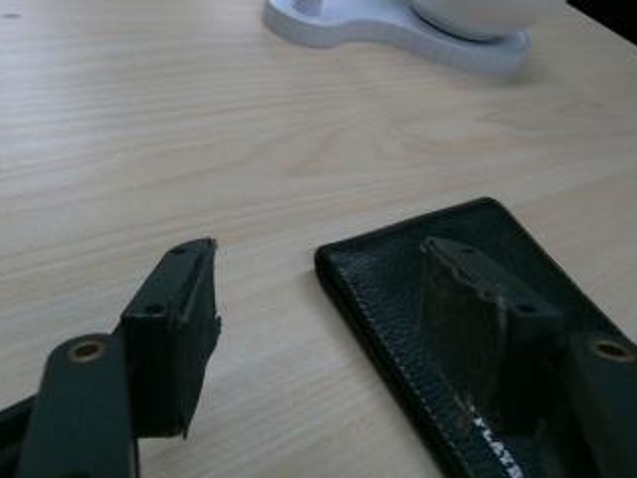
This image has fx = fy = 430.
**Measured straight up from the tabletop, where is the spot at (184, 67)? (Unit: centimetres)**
0.0

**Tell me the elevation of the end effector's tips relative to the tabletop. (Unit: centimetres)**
4.7

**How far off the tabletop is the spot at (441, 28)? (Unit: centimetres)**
1.6

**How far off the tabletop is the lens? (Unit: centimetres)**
13.5

